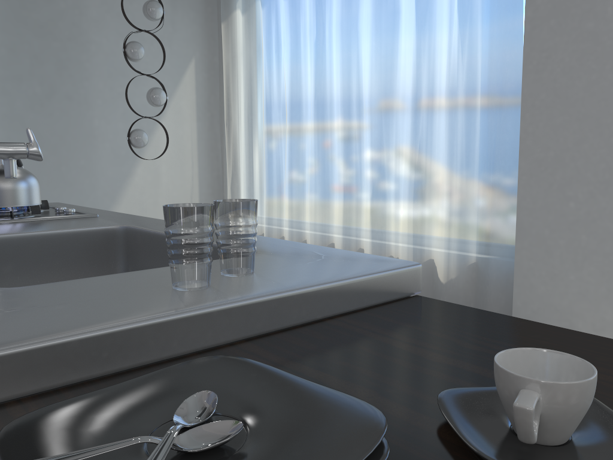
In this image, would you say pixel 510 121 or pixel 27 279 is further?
pixel 510 121

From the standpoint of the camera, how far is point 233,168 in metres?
5.24

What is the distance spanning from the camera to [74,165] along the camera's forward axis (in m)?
4.61

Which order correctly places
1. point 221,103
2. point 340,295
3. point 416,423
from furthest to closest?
point 221,103 → point 340,295 → point 416,423

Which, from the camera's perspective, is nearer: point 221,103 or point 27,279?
point 27,279

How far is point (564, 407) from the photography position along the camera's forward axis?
404mm

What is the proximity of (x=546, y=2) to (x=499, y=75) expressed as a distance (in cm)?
44

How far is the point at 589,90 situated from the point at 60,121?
397 cm

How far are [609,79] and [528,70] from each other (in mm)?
414

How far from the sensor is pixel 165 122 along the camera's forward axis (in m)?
5.12

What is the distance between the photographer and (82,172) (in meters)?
4.66

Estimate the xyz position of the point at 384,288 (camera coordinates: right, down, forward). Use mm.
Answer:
(129, 97, 881)

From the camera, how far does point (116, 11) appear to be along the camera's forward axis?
4723 mm

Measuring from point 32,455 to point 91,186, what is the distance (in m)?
4.74

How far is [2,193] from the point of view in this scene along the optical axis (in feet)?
5.53

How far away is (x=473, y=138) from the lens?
3.25 meters

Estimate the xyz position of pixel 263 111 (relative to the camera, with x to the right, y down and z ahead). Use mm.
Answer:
(-382, -1055, 4736)

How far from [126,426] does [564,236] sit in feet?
9.23

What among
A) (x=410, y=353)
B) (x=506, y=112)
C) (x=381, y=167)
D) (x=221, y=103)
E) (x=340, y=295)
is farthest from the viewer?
(x=221, y=103)

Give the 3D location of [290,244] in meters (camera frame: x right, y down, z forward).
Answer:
(-0.04, 0.03, 1.18)

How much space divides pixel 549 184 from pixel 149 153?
3.59 metres

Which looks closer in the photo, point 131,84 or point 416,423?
point 416,423

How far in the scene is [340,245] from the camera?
4.12 metres
